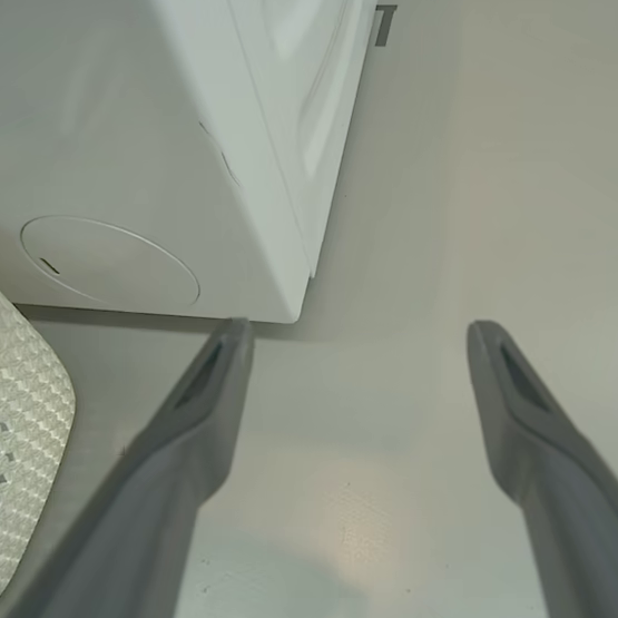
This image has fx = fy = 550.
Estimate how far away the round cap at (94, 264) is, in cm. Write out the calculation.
Physical size: about 10.8 cm
Edge pixels: (20, 244), (199, 293)
Size in the image = sqrt((199 - 20)^2 + (293 - 244)^2) = 186 px
Distance from the camera = focal length * physical size / size in the image = 550 * 10.8 / 186 = 31.9 cm
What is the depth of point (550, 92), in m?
0.50
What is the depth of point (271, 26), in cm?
27.8
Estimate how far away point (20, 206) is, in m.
0.29
